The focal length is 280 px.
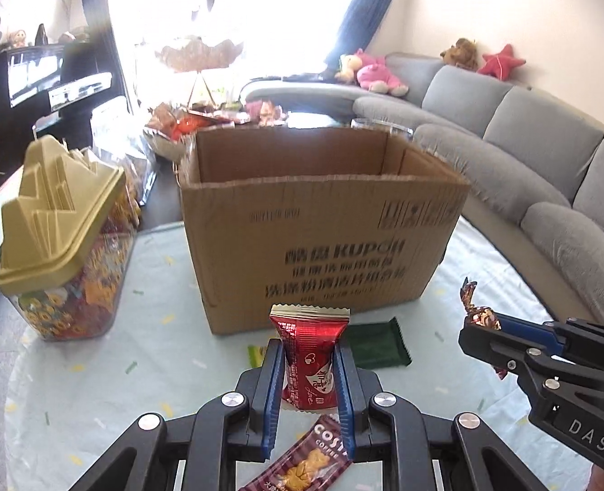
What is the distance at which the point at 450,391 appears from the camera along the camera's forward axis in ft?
0.687

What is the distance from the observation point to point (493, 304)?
0.301m

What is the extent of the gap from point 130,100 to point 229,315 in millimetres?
2572

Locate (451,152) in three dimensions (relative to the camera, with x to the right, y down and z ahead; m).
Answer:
(0.617, -0.406, 1.003)

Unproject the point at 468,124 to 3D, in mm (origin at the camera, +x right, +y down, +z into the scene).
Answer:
(1063, -822, 1465)

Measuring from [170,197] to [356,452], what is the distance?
1.629 feet

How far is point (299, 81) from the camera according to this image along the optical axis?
1.844 meters

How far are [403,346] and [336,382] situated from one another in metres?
0.173

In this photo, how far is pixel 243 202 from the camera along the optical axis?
0.167 meters

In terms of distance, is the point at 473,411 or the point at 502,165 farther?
the point at 502,165

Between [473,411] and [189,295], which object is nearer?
[473,411]

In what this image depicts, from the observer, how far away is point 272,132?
281 millimetres

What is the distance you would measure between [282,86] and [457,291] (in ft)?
5.895

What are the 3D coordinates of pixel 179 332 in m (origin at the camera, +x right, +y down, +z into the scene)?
(-0.121, 0.082, 0.245)

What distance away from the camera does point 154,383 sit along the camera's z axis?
7.84 inches

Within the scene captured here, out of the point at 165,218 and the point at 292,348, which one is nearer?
the point at 292,348

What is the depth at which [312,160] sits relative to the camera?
0.315 meters

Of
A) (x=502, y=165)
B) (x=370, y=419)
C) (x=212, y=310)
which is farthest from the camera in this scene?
(x=502, y=165)

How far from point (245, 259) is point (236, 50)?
484mm

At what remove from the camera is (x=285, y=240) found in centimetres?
19.4

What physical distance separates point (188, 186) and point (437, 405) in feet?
0.867

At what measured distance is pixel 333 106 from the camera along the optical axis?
1.752 meters

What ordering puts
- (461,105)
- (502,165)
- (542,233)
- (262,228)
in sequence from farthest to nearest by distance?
1. (461,105)
2. (502,165)
3. (542,233)
4. (262,228)
